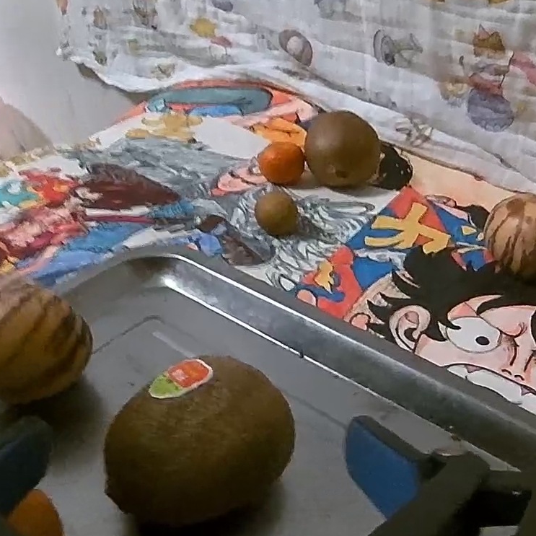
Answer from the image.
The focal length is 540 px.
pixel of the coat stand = no coat stand in this image
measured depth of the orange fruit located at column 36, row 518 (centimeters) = 15.2
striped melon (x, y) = column 27, row 339
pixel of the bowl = not in this picture
